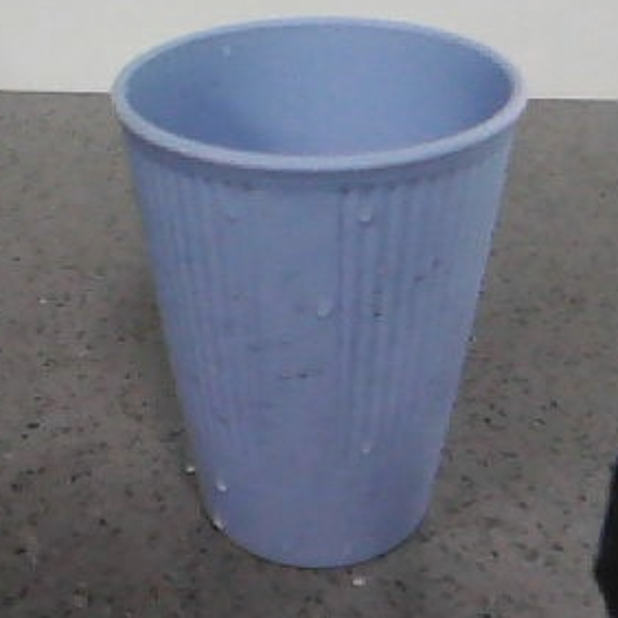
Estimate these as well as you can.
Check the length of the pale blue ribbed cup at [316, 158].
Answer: 11.9cm
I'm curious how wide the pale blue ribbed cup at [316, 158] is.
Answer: 6.6cm
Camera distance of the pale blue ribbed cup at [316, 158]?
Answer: 18.0cm
